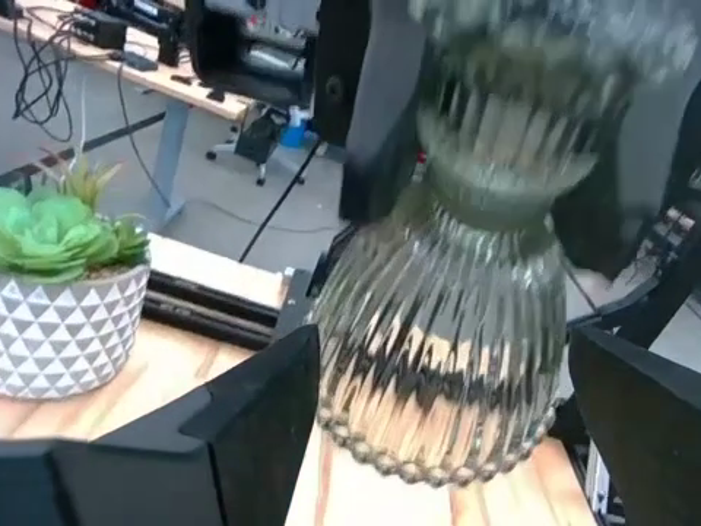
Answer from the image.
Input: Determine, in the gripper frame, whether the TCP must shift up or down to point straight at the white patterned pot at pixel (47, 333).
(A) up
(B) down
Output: (B) down
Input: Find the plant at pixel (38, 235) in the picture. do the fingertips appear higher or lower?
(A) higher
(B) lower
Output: (B) lower
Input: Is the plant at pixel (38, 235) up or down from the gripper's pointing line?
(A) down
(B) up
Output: (A) down
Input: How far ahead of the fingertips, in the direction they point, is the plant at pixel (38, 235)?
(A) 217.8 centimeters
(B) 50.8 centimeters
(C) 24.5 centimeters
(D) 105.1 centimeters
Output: (C) 24.5 centimeters
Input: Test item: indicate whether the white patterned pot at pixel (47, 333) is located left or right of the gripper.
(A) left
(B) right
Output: (A) left
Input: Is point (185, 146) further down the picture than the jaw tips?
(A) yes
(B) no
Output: (B) no
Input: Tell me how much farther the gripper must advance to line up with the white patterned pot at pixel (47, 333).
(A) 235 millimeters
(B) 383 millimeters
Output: (A) 235 millimeters
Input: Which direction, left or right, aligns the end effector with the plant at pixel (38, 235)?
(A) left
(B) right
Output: (A) left
